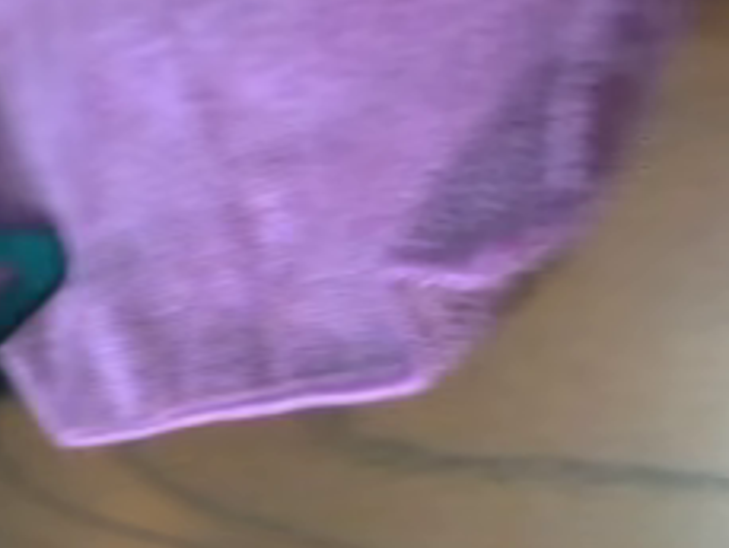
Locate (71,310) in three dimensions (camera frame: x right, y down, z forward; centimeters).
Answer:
(-8.5, 1.0, 29.4)

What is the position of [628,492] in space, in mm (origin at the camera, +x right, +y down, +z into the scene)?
(46, 38, 190)

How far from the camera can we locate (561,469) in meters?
0.199

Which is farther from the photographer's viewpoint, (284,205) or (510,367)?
(284,205)

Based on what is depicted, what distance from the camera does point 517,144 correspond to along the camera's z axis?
7.01 inches

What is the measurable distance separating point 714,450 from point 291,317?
93 millimetres

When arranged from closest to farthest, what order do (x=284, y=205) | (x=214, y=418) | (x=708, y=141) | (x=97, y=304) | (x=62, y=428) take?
(x=708, y=141)
(x=284, y=205)
(x=214, y=418)
(x=97, y=304)
(x=62, y=428)

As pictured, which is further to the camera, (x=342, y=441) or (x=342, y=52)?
(x=342, y=441)

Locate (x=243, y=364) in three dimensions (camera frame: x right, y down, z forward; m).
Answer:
(-0.029, 0.021, 0.245)

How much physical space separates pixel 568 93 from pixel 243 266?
9.5 cm

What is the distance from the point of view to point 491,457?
21.0cm

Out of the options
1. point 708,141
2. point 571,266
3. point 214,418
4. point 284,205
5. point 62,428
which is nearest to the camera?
point 708,141

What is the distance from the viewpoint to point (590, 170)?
0.173 meters

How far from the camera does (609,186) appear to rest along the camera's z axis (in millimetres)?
175

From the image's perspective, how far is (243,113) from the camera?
0.229 m

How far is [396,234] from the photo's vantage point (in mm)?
203

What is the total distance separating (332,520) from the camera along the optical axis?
25.0 cm

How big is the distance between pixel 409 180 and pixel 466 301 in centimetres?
2.5

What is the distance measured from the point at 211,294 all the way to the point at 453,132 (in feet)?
0.281

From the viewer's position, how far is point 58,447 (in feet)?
1.117

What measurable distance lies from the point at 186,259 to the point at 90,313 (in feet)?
0.166

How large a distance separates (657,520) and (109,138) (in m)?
0.160
